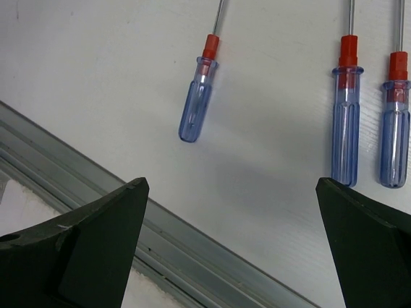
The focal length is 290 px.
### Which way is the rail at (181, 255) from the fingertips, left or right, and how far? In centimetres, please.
Probably 5.3 cm to the left.

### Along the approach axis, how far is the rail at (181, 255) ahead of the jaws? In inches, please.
1.0 in in the pointing direction.

